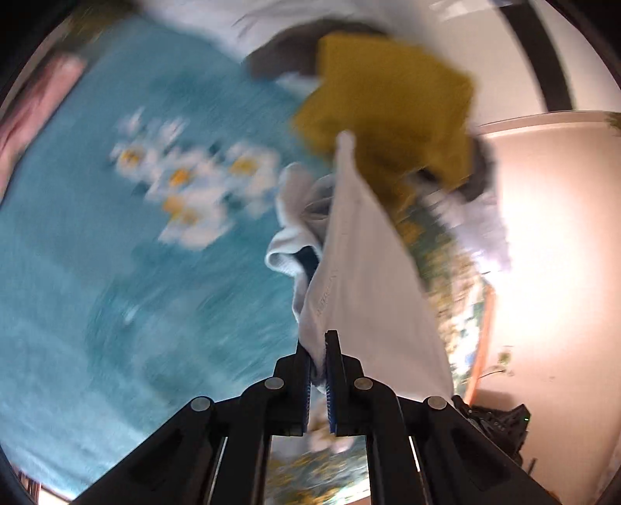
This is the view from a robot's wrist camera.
**distance from camera to pixel x=207, y=78? Round it. Tell me briefly.**
Depth: 22 cm.

**Estimate depth: pixel x=429, y=294. Round it. Tell me briefly.**
That's 53 cm.

**What's the straight distance from pixel x=423, y=265 over to pixel x=207, y=78? Round it. Tell me briefly.**
Somewhere around 55 cm.

**Give the 3D distance separating pixel x=284, y=449 and pixel x=420, y=230. Round it. Tell me briefly.**
My estimate is 51 cm.

